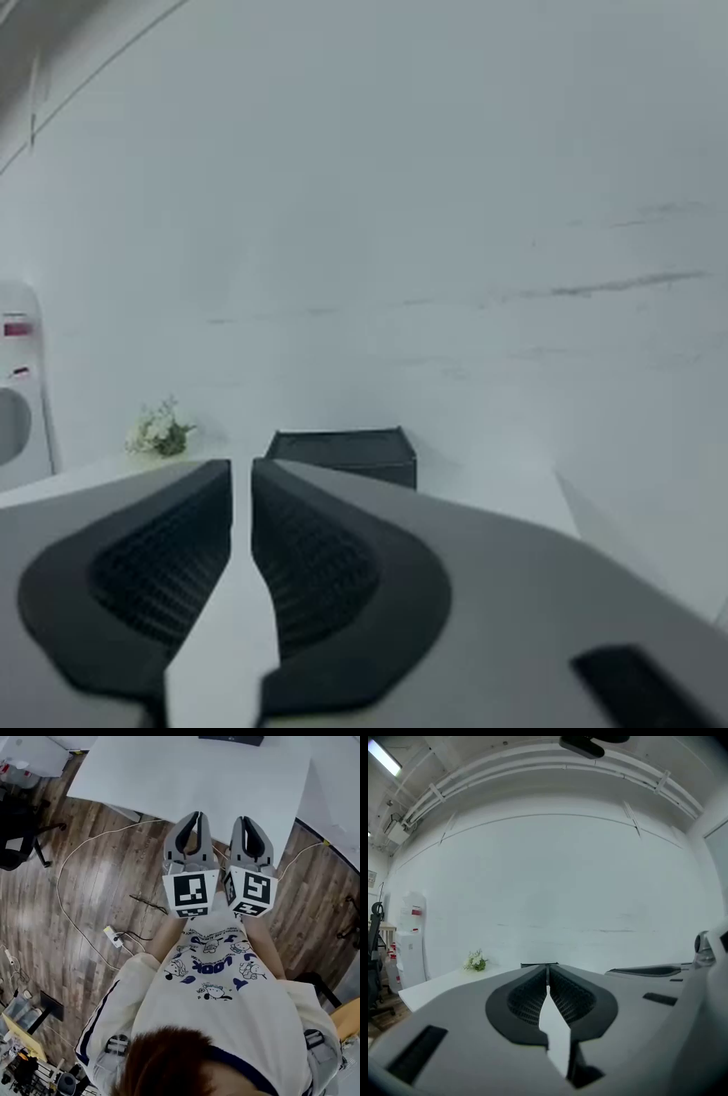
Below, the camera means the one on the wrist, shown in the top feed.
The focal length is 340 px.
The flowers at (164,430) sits 0.660 meters from the camera.
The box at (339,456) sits 0.568 meters from the camera.
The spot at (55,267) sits 0.920 meters from the camera.
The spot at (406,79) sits 0.533 meters from the camera.
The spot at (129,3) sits 0.623 meters from the camera.
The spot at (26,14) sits 0.703 meters from the camera.
